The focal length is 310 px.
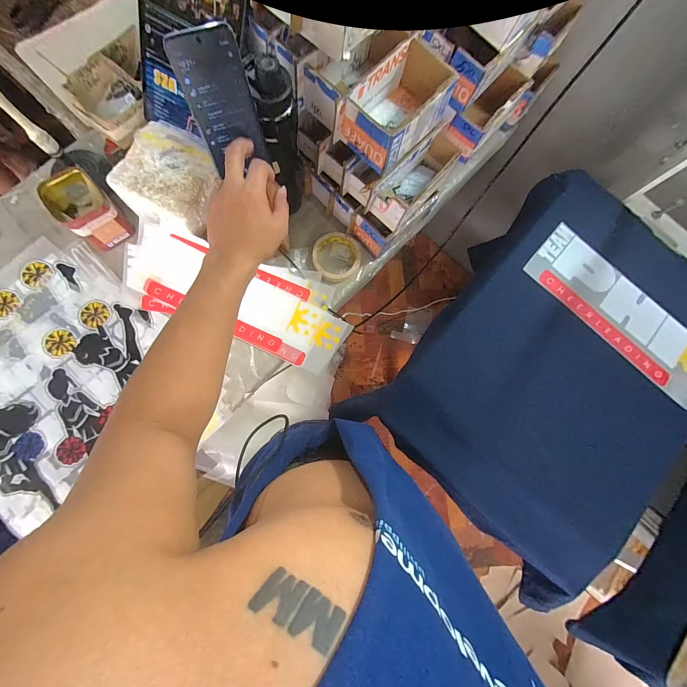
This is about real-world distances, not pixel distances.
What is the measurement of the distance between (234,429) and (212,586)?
2.700ft

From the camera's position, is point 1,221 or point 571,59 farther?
point 571,59

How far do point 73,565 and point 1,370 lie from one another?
63.8cm

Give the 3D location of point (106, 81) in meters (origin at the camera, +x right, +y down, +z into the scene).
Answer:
(-0.426, -0.471, 0.564)

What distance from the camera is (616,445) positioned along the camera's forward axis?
1.650ft

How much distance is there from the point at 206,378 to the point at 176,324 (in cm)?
6.3

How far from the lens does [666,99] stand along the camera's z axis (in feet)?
2.161

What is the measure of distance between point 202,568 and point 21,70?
109.2cm

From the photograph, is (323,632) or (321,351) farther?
(321,351)

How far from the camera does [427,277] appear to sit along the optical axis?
1507 mm

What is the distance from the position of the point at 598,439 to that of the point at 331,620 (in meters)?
0.546

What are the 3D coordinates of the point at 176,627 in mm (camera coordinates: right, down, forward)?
(-64, 109, 121)

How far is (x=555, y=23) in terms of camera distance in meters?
0.560

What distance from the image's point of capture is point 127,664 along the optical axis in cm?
10.6

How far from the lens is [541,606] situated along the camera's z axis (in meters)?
0.511

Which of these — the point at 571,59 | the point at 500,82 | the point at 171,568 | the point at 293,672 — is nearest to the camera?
the point at 293,672

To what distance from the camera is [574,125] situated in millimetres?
820

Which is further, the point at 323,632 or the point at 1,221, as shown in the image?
the point at 1,221

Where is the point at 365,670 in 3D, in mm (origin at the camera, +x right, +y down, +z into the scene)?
(9, 132, 126)

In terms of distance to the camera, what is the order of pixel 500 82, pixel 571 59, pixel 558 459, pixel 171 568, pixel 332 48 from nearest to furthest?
pixel 171 568, pixel 332 48, pixel 558 459, pixel 500 82, pixel 571 59

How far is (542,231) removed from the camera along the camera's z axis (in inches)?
21.03

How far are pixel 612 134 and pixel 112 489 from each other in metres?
1.166

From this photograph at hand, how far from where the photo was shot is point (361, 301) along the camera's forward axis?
1.439 meters
